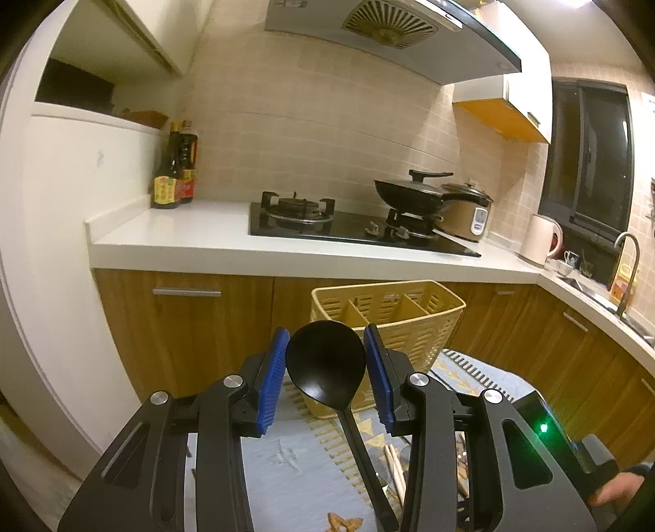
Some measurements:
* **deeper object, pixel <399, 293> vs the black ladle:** Pixel <399, 293>.
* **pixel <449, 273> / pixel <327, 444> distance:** 20.2 inches.
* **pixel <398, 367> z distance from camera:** 3.5 inches.
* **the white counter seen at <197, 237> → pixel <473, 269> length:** 27.1 inches.
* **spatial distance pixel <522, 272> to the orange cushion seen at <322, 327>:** Not in frame.
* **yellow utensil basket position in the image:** <413, 324>
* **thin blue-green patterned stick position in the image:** Not in frame.
